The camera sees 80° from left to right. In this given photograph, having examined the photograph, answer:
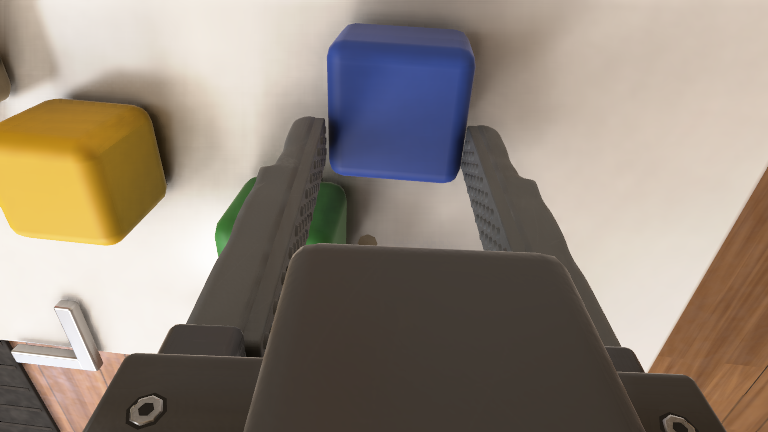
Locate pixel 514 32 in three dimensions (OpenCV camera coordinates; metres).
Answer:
(0.051, -0.072, 0.178)

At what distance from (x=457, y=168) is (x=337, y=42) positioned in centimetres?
6.1

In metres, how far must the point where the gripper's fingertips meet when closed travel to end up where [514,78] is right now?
0.062

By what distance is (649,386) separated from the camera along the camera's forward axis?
63mm

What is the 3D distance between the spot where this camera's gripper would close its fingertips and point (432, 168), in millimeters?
17

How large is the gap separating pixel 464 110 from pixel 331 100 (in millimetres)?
46

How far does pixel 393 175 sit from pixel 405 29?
0.176 feet

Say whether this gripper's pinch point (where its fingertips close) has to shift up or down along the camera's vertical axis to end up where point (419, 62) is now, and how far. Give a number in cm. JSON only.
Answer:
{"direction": "up", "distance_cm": 2.3}

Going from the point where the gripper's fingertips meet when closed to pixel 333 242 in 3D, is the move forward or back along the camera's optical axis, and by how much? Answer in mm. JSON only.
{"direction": "forward", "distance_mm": 23}

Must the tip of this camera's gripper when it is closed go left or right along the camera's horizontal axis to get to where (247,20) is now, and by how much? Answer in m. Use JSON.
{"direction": "left", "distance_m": 0.059}

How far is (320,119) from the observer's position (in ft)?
0.522

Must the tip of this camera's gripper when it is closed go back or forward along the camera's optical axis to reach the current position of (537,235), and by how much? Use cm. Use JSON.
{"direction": "back", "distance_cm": 5.9}

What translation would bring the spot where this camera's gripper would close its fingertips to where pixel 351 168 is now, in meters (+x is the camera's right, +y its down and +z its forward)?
(-0.016, 0.009, 0.003)

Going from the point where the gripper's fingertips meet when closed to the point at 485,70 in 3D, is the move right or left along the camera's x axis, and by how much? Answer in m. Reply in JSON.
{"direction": "right", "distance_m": 0.038}

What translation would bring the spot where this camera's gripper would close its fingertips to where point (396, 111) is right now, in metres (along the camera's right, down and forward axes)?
(0.000, -0.009, -0.010)

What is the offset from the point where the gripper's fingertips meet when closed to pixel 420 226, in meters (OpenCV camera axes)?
(0.015, 0.032, 0.065)

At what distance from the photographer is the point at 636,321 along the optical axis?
0.253 metres

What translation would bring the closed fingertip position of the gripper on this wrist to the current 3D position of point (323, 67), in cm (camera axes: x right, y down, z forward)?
(-3.0, -3.6, 2.6)

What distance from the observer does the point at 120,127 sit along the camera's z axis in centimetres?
18.9

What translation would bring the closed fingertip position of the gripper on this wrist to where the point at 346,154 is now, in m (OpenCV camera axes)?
(-0.018, 0.004, 0.000)
